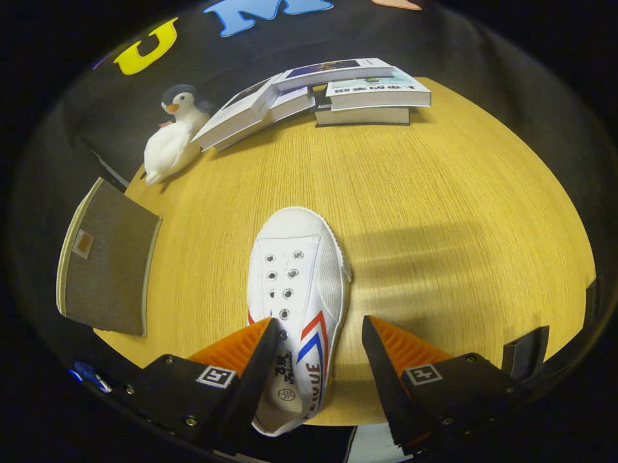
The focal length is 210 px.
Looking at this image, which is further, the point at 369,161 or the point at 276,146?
the point at 276,146

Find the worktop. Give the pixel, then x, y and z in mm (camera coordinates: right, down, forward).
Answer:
(449,212), at (142, -24, 180)

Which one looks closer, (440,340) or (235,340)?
(235,340)

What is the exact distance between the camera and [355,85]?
26.7 centimetres

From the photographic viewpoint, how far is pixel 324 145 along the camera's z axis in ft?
0.979

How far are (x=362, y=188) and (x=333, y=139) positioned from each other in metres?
0.128

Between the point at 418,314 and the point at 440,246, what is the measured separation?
0.244 feet

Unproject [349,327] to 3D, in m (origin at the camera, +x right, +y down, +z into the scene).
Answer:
(0.034, 0.096, 0.164)

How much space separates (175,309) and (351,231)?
0.271 m

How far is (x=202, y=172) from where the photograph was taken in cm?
38.8

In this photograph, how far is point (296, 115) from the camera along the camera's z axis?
1.275ft

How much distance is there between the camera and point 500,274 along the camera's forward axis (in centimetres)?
13.2

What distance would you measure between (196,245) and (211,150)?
28.9 cm

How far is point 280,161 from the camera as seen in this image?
1.022 feet

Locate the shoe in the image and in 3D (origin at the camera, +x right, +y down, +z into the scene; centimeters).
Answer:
(296, 290), at (-0.9, 4.9, 14.8)

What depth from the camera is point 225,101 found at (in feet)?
1.899

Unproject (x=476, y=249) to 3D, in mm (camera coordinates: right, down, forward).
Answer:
(156, 18, 153)

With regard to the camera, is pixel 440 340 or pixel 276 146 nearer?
pixel 440 340

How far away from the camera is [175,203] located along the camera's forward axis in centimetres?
37.2
